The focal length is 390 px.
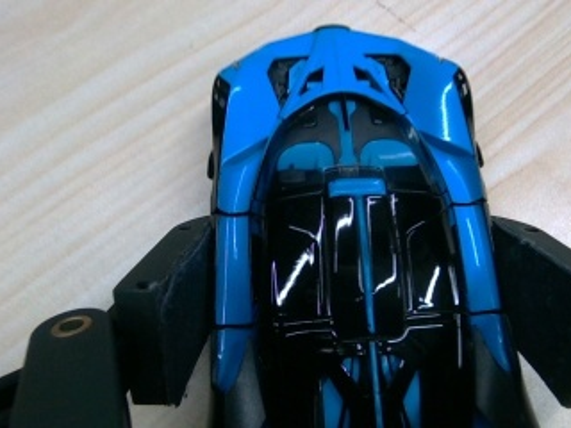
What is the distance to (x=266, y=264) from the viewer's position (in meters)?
0.078

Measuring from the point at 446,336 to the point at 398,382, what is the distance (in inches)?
0.50

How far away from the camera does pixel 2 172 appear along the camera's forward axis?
0.131 meters

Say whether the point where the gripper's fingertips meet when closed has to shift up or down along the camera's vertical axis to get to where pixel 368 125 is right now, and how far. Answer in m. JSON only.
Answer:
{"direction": "up", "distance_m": 0.027}

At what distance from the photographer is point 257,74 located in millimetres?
94

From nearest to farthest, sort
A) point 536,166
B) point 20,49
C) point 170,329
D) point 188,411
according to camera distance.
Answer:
point 170,329, point 188,411, point 536,166, point 20,49

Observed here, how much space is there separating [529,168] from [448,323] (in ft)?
0.229

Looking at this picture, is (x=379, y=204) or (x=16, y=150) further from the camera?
(x=16, y=150)

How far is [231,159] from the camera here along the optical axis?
8.7cm

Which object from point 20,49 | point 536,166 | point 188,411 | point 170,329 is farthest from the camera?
point 20,49

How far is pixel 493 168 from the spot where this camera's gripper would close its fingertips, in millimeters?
50

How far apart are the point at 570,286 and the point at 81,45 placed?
165 millimetres

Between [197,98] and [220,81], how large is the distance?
4.1cm

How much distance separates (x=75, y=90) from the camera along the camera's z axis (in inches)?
5.47

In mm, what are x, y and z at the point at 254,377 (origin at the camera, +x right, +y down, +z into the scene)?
(-6, 30, 73)

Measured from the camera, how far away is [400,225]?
0.076 metres

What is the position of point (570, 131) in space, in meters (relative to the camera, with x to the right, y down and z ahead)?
(0.091, -0.027, 0.116)

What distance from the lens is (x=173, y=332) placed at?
68 millimetres

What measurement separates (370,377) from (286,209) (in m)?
0.036

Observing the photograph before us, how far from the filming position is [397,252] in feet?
0.244

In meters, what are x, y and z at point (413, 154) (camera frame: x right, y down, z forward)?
(0.028, -0.013, 0.082)

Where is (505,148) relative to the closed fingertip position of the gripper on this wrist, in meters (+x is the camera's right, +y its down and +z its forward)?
(0.050, -0.028, 0.004)

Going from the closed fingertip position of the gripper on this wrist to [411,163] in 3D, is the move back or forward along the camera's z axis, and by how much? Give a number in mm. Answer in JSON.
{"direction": "back", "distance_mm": 31}

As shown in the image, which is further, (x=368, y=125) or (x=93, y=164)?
(x=93, y=164)

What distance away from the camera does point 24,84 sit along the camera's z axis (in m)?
0.142

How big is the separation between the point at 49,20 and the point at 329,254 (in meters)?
0.146

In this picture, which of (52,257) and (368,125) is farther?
(52,257)
